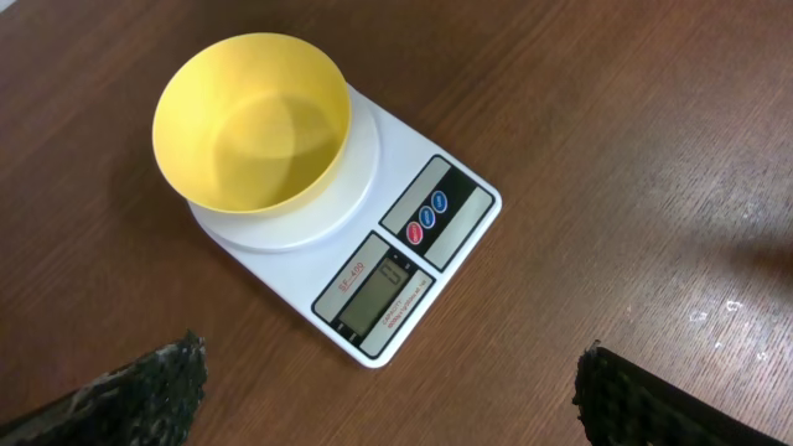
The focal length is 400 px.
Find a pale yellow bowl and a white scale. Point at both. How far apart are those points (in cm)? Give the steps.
Pale yellow bowl: at (254, 112), depth ≈ 28.6 cm
White scale: at (359, 258), depth ≈ 27.5 cm
Gap in the image plane ≈ 12.8 cm
Depth gap = 28.6 - 27.5 = 1.1 cm
Distance = √(gap in the image plane² + depth gap²) = √(12.8² + 1.1²) = 12.8 cm
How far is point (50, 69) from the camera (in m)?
0.359
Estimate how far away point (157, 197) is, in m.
0.318
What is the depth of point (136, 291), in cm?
29.7
